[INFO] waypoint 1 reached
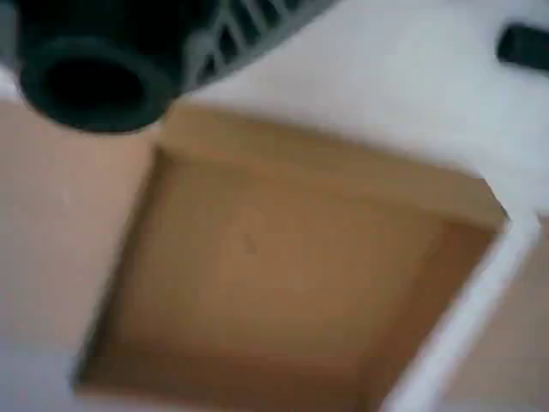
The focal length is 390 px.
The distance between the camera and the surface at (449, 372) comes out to 27.1 cm.
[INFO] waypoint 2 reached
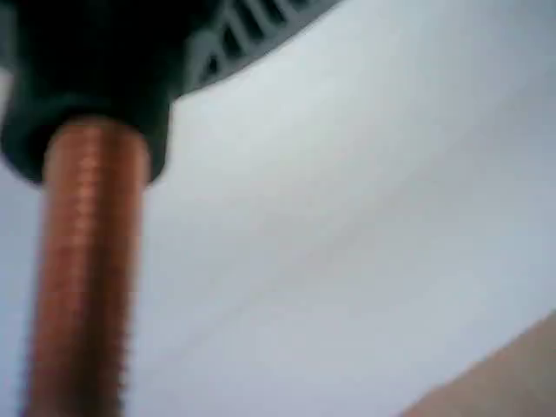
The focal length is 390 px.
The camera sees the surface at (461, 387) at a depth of 22.0 cm.
